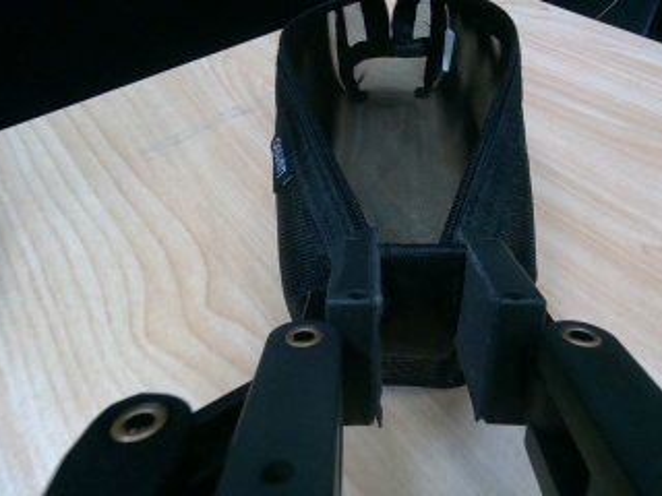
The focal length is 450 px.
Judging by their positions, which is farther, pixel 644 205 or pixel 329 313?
pixel 644 205

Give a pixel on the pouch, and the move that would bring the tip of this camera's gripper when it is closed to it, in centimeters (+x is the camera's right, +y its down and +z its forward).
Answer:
(402, 164), offset (1.8, -4.9, 11.7)

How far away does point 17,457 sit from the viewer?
0.16 metres

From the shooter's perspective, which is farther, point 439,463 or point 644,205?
point 644,205

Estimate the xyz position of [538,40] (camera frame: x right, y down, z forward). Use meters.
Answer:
(0.154, -0.155, 0.320)

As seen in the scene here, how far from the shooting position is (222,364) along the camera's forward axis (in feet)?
0.56

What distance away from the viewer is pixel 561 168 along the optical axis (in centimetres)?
22.6

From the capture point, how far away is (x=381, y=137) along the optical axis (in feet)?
0.80

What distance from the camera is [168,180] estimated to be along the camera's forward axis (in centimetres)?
24.5

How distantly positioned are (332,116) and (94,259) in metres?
0.14

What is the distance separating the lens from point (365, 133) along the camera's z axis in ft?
0.81

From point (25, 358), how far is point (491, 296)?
0.18 m

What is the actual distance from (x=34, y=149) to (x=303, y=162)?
0.701 feet

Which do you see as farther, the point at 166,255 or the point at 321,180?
the point at 166,255

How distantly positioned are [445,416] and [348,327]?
9.3 cm

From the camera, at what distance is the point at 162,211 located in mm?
229

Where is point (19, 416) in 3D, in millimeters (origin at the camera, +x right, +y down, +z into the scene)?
(-107, 59, 165)

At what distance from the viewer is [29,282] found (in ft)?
0.68
